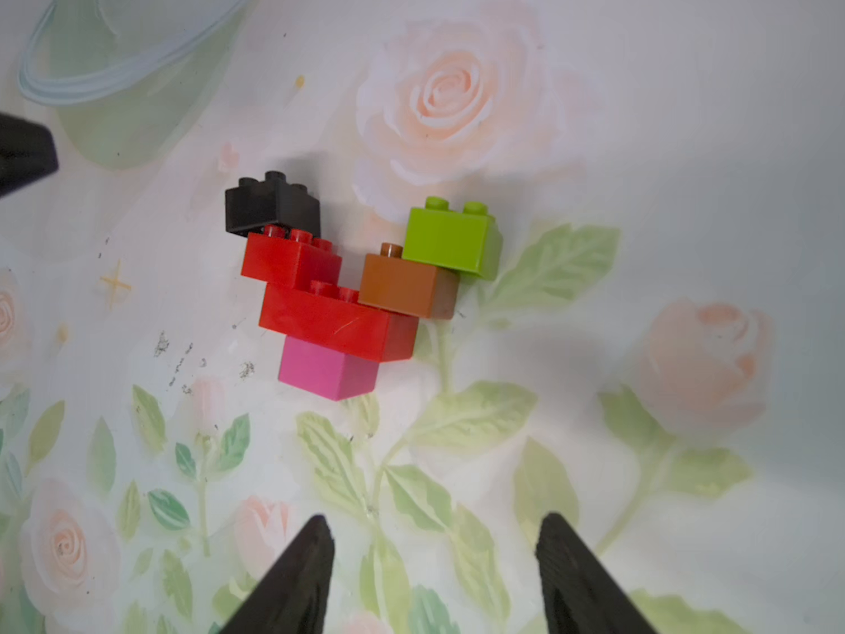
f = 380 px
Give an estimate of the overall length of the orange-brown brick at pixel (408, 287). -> 4 cm
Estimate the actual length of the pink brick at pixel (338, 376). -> 4 cm
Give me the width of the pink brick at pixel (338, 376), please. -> 2 cm
